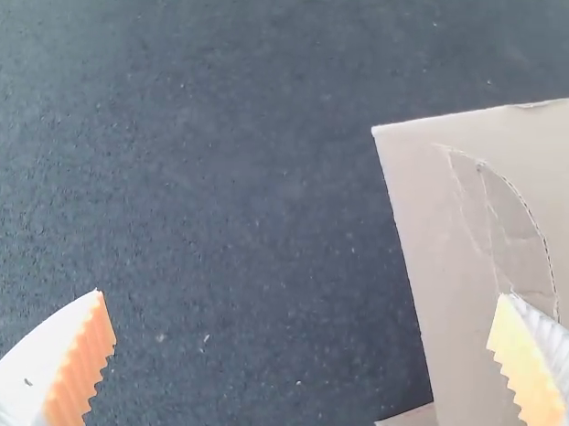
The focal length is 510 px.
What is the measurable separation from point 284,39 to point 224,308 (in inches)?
7.33

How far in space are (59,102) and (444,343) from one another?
11.12 inches

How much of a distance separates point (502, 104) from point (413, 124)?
0.584ft

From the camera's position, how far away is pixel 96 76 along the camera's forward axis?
0.316 metres

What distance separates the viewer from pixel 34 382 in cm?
9.0

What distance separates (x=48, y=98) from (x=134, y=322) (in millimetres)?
169

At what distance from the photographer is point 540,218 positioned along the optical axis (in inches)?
7.60

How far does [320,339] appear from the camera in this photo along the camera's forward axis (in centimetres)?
27.1

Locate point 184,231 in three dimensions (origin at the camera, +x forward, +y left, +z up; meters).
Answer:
(0.286, 0.058, -0.011)

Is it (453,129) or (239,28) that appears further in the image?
(239,28)

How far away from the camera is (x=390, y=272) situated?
285 mm

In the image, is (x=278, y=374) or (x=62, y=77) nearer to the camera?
(x=278, y=374)

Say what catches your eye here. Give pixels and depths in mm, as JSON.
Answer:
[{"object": "lid", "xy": [475, 269], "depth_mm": 187}]

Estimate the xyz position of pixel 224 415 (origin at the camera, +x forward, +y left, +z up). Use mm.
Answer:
(254, 34, -110)

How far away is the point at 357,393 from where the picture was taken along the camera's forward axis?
0.263 metres

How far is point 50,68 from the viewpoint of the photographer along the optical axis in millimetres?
317

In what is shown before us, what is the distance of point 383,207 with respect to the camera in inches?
11.74

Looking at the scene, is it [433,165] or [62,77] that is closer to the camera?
[433,165]
